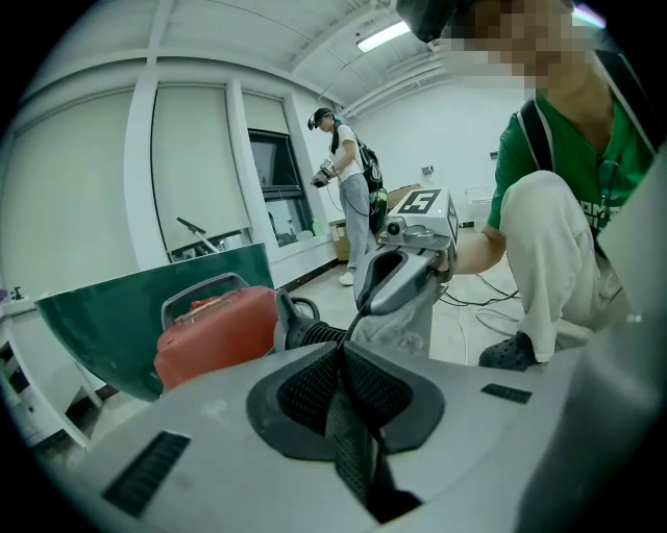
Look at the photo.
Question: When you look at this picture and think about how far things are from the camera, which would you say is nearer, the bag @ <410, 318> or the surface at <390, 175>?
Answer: the bag @ <410, 318>

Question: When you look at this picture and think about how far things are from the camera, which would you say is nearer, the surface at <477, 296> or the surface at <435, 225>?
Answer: the surface at <435, 225>

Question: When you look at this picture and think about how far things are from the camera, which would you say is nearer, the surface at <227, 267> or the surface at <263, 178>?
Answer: the surface at <227, 267>

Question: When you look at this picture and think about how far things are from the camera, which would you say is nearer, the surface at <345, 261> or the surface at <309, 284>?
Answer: the surface at <309, 284>

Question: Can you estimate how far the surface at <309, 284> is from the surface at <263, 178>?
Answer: 52.5 inches

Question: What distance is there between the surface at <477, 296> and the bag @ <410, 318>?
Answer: 33.3 inches

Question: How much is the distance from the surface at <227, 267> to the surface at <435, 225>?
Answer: 29.3 inches

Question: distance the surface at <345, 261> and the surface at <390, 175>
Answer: 73.2 inches

